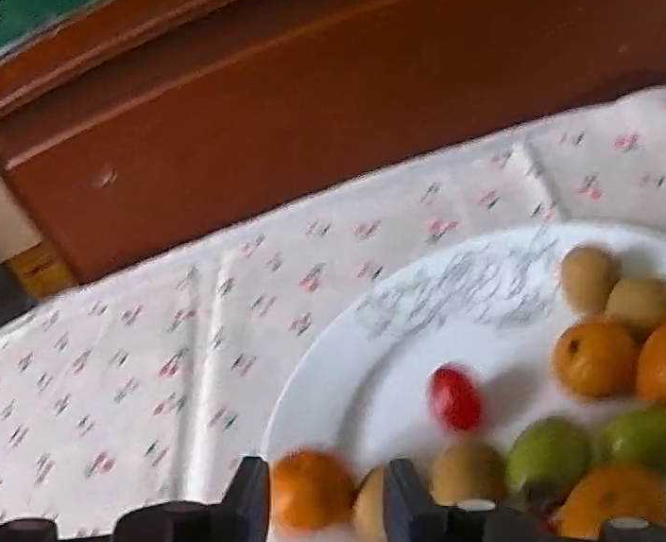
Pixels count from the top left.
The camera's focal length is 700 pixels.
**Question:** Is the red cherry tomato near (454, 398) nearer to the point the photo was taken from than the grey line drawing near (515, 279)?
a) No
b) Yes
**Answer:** b)

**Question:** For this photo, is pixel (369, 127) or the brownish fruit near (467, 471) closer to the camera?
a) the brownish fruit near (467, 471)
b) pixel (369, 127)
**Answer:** a)

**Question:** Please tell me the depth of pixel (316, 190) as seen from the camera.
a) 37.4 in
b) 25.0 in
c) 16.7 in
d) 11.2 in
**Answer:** c)

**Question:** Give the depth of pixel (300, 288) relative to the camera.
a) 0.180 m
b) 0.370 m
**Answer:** b)

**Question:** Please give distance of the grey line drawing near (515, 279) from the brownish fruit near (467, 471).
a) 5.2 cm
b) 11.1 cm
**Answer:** b)

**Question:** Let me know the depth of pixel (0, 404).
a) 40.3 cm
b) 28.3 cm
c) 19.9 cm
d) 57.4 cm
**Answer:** a)

